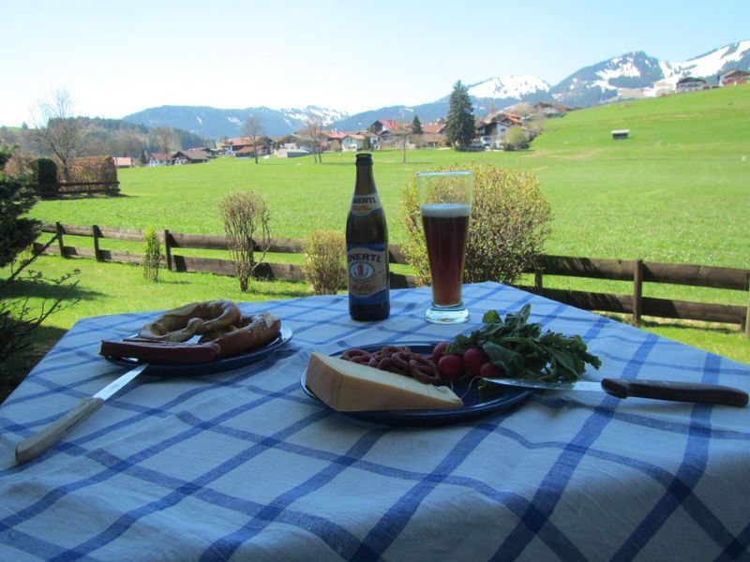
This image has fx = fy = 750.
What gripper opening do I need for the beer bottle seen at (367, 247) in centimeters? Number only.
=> 6.8
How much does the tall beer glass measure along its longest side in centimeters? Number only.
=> 24.9
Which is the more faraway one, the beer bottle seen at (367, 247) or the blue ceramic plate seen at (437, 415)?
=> beer bottle
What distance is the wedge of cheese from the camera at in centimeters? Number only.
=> 78.5
